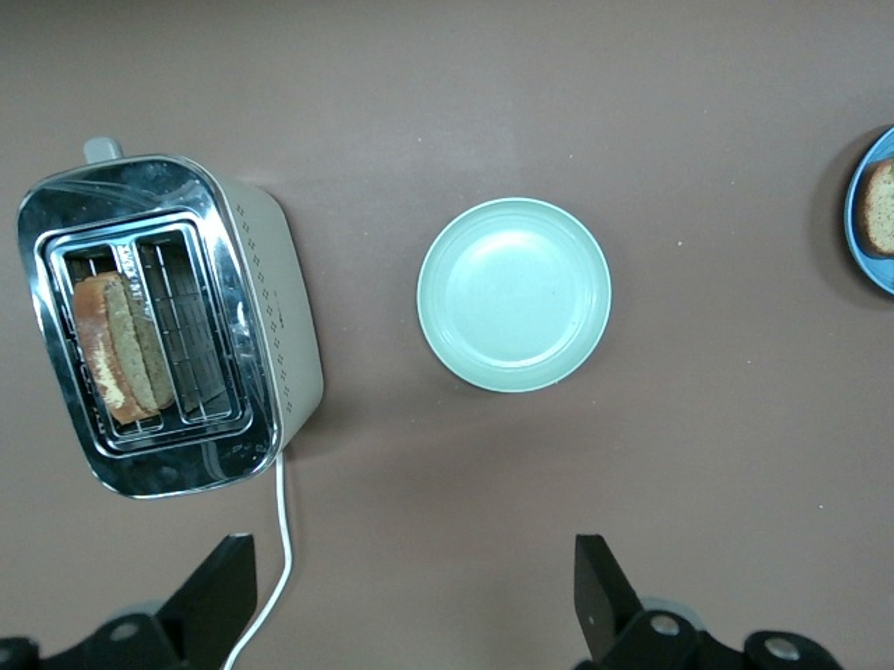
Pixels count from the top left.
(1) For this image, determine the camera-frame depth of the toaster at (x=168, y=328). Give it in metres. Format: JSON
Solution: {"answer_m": 0.406}
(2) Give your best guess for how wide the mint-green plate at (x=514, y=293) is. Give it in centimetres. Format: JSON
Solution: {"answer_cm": 20.1}
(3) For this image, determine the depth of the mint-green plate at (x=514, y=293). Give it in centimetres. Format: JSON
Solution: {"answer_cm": 56.9}
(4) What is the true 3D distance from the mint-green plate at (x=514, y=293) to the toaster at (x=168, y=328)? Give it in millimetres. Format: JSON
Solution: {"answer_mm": 326}
